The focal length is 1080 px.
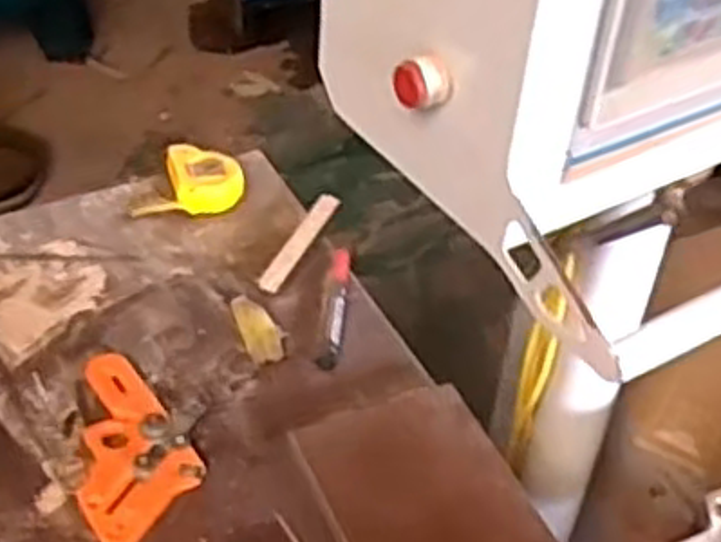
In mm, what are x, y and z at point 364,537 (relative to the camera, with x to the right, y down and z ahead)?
(2, 187, 749)

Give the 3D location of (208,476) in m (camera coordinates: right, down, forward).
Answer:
(-0.113, 0.153, 0.791)

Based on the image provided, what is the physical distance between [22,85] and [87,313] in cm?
175.4

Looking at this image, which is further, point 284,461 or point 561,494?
point 561,494

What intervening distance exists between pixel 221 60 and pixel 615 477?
1.936 metres

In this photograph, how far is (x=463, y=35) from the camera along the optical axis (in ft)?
1.842

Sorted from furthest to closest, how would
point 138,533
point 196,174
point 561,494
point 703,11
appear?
point 196,174
point 561,494
point 138,533
point 703,11

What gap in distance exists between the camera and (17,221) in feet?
3.292

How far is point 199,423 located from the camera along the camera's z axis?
828 mm

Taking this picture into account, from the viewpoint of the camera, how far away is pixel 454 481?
78.1cm

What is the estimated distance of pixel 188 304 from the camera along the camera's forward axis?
0.932m

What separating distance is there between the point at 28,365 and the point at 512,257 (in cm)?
46.7

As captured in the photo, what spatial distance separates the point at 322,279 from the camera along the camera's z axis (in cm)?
94.3

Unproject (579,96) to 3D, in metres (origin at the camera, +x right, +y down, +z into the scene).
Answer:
(0.109, -0.087, 0.553)

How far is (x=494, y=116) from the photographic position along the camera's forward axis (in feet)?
1.822

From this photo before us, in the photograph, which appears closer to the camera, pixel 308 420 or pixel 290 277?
pixel 308 420

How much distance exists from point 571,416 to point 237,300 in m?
0.300

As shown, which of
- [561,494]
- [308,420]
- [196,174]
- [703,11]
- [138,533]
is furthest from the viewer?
[196,174]

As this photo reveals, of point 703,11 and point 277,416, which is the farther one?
point 277,416

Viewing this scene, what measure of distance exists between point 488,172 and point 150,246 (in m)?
0.488

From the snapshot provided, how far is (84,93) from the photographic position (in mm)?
2521

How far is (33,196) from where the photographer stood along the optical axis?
234.6cm

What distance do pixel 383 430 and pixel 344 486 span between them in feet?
0.191
